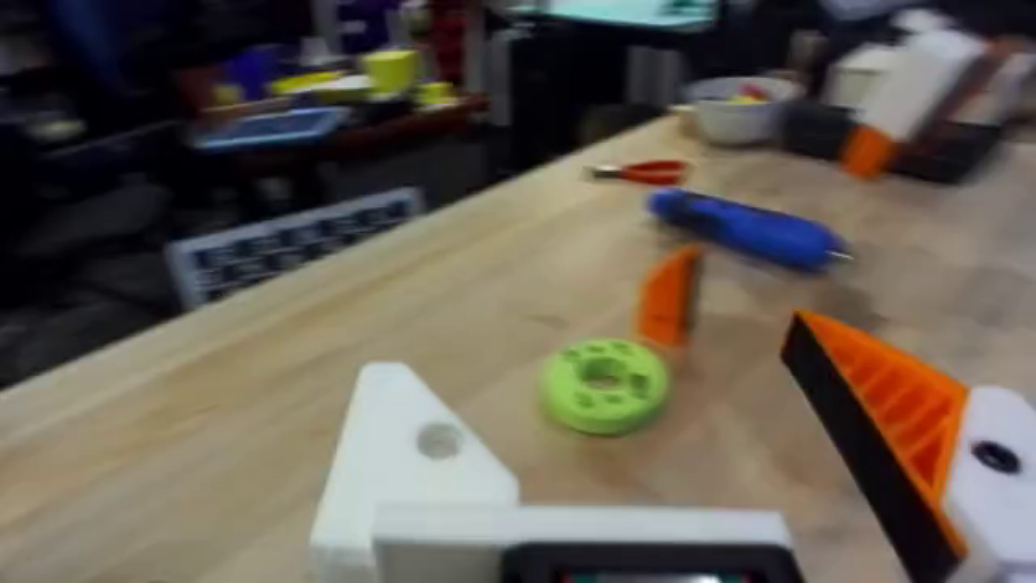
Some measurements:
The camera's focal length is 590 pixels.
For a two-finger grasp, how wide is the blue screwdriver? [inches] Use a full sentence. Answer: The physical width of the blue screwdriver comes out to 1.7 inches.
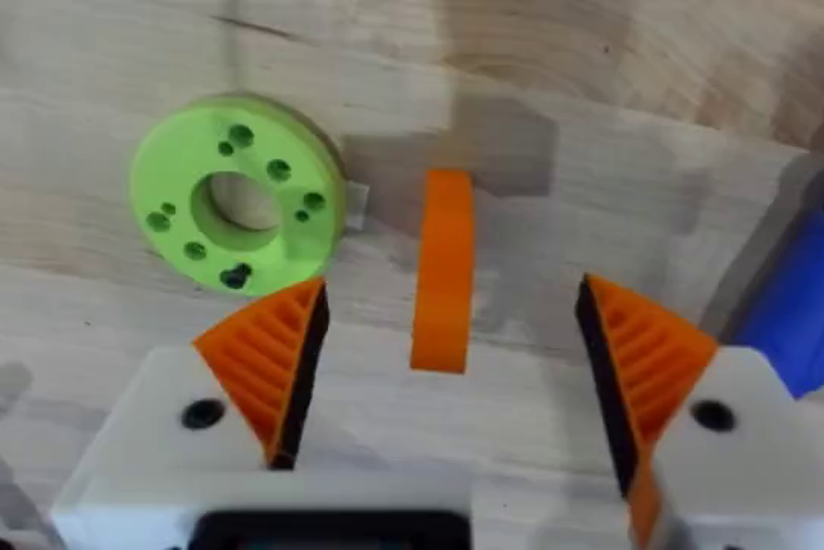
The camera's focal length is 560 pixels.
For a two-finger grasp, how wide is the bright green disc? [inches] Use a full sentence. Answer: The physical width of the bright green disc comes out to 3.4 inches.
